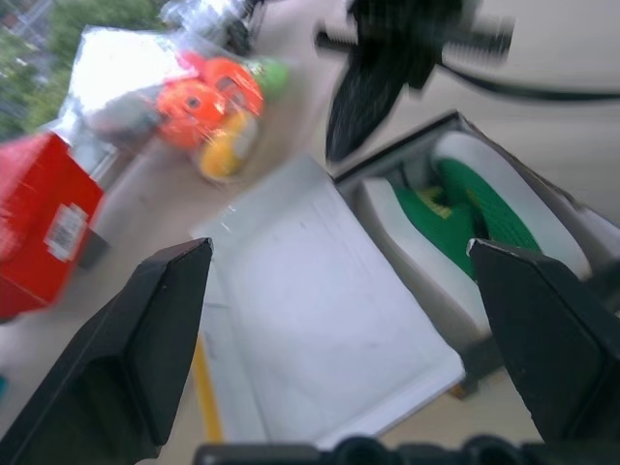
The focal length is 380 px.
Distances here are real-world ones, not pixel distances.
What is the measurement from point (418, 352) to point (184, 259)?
0.156 metres

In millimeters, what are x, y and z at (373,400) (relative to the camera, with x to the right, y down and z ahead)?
(35, 88, 202)

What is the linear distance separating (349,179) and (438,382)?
0.564ft

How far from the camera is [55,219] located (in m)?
0.330

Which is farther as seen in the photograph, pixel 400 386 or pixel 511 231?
pixel 511 231

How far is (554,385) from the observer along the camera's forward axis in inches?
2.68

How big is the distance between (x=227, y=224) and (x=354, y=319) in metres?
0.153

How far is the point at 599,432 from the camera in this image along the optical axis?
0.060 m

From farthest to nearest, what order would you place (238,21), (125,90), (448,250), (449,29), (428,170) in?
(238,21), (125,90), (428,170), (448,250), (449,29)

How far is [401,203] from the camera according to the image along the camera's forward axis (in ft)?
0.915

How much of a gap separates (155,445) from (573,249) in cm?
22.8

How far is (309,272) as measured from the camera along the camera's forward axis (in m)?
0.284

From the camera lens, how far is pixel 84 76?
47.7 cm

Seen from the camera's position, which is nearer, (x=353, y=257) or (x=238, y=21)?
(x=353, y=257)

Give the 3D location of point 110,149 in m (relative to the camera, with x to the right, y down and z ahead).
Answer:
(-0.223, -0.096, 0.427)

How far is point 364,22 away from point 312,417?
0.220 meters

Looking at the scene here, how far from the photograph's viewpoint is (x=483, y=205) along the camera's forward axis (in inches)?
10.29

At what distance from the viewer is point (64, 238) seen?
13.14 inches

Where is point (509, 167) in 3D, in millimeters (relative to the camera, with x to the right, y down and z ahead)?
(138, -47, 259)

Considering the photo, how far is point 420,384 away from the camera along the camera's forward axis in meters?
0.189

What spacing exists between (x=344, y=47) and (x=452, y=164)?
0.413ft

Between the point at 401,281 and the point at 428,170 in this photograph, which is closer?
the point at 401,281

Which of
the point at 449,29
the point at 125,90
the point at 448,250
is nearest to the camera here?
the point at 449,29
